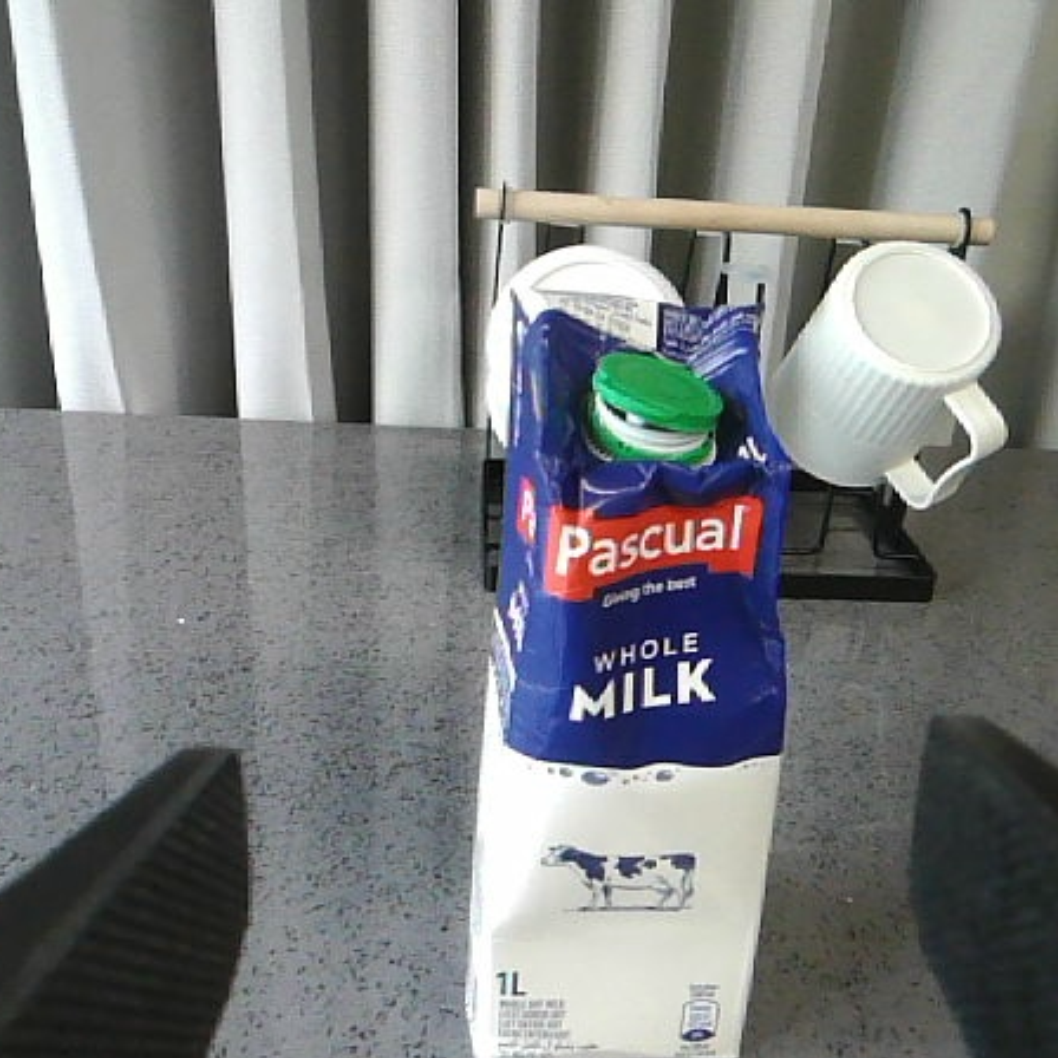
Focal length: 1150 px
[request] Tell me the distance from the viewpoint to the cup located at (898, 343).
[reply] Estimated at 49.3 cm.
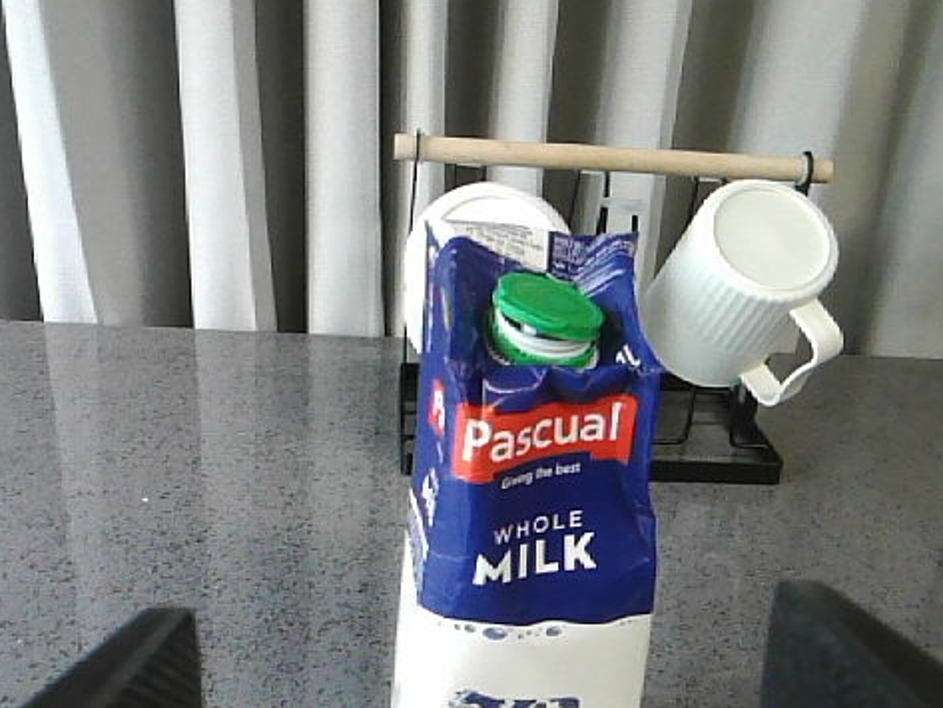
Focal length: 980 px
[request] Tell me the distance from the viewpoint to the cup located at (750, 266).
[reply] Estimated at 49.3 cm.
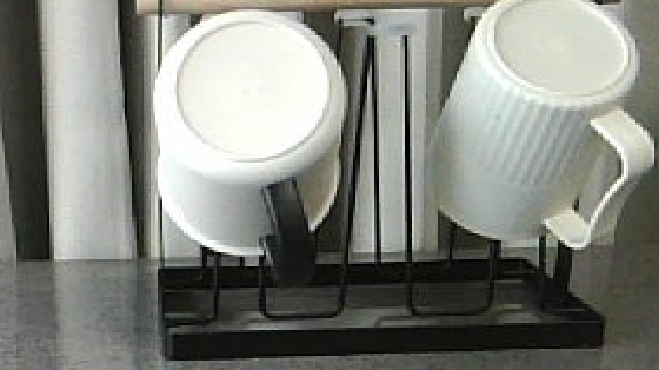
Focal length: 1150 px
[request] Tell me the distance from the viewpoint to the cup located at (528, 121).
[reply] Estimated at 52.6 cm.
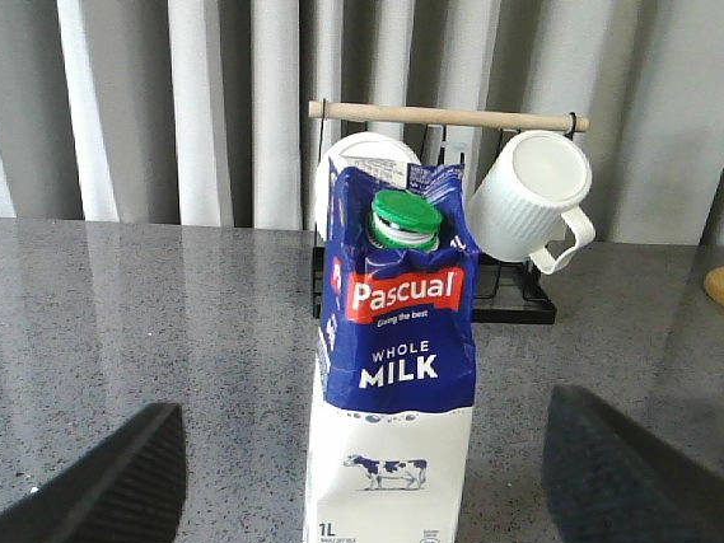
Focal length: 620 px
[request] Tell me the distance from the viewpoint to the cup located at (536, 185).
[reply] Estimated at 49.4 cm.
